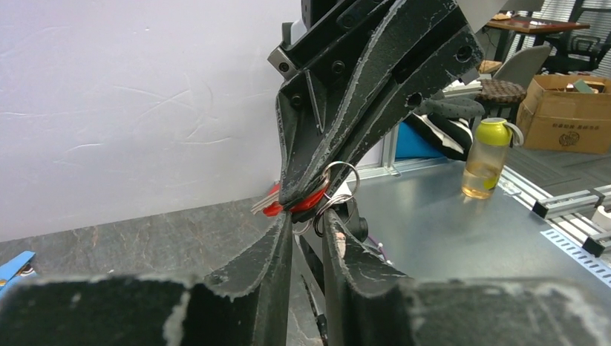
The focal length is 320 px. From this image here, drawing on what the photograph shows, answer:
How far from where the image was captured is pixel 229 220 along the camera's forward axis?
2.235ft

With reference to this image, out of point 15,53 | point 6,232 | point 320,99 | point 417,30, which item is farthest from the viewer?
point 6,232

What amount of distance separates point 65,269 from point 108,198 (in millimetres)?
170

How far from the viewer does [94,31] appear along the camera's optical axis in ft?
1.804

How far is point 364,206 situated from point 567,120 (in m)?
2.443

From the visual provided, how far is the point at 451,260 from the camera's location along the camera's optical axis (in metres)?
0.560

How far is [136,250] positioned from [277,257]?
62.3 centimetres

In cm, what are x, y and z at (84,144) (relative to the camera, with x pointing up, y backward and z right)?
(5.6, -63.4, -43.6)

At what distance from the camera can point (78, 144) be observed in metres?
0.631

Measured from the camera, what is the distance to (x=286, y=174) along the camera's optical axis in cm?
15.1

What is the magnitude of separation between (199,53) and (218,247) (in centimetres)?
37.0

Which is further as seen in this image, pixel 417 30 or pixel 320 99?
pixel 320 99

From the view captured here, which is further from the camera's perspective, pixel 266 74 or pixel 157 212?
pixel 157 212

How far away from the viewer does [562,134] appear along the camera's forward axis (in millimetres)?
2353

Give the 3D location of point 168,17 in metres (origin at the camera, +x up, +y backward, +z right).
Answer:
(0.274, -0.567, -0.242)

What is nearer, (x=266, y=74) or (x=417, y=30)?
(x=417, y=30)

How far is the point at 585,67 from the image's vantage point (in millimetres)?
2958

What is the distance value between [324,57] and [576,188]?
2529mm

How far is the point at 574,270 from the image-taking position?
1.739 feet

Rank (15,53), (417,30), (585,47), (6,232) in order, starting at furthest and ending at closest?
(585,47), (6,232), (15,53), (417,30)

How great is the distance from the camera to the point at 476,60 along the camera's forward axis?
0.156 meters

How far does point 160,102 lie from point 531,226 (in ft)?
2.552

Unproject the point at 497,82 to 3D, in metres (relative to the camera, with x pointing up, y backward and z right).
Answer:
(0.533, -1.847, 1.121)
